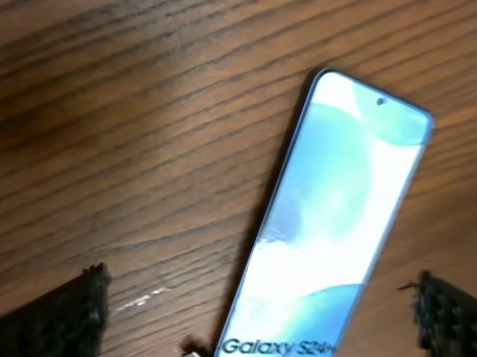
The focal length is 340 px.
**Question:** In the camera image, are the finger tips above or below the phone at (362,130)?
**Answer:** Below.

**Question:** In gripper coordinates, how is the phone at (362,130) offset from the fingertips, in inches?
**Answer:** Right: 1.9 inches, up: 0.7 inches, forward: 3.3 inches.

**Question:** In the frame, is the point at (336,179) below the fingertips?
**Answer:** No.

